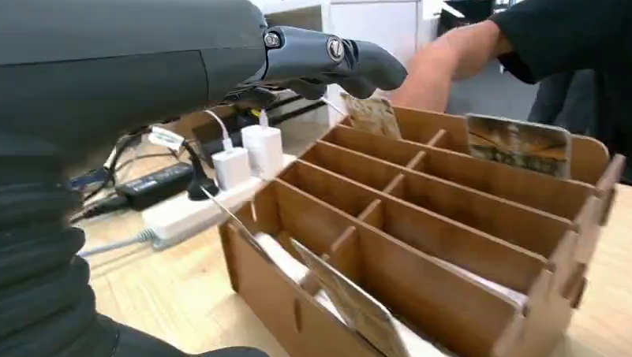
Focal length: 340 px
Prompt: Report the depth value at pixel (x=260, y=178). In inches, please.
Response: That's 15.2 in.

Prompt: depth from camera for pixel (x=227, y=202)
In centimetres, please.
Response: It's roughly 35.8 cm from the lens.

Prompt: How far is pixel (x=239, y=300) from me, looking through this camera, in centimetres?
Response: About 25.6 cm.

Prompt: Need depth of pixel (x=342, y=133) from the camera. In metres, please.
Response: Somewhere near 0.266 m.

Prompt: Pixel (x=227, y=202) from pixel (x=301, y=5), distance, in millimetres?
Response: My estimate is 267 mm.

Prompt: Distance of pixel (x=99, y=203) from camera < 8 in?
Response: no

